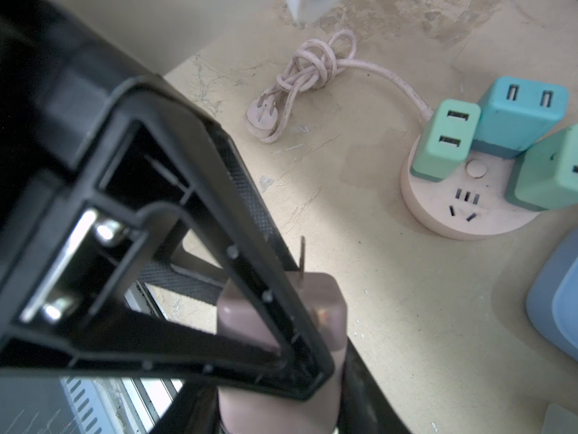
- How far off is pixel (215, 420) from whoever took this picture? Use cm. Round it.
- 8 centimeters
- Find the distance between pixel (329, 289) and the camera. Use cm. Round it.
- 8 centimeters
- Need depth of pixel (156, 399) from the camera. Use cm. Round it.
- 25 centimeters
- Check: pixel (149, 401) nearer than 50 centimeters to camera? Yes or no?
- yes
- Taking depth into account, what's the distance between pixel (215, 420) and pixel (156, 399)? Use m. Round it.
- 0.23 meters
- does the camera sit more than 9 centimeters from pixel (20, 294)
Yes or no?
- no
